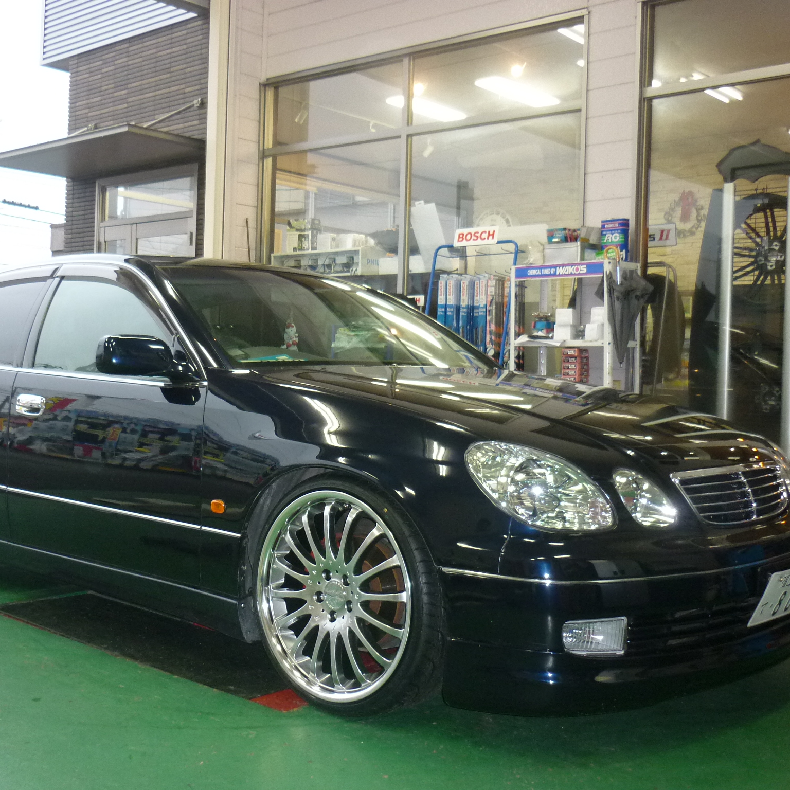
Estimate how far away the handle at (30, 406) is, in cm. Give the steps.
Opposite edges: (15, 404), (45, 404)
Actual span ≈ 11.2 cm
Span in pixels = 45 - 15 = 30 px
Focal length ≈ 1000 px
Depth = focal length · actual span / span in pixels = 1000 · 11.2 / 30 = 373.3 cm
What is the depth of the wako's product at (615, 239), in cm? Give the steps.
Opposite edges: (616, 218), (616, 260)
Actual span ≈ 19.2 cm
Span in pixels = 260 - 218 = 42 px
Depth = focal length · actual span / span in pixels = 1000 · 19.2 / 42 = 457.1 cm
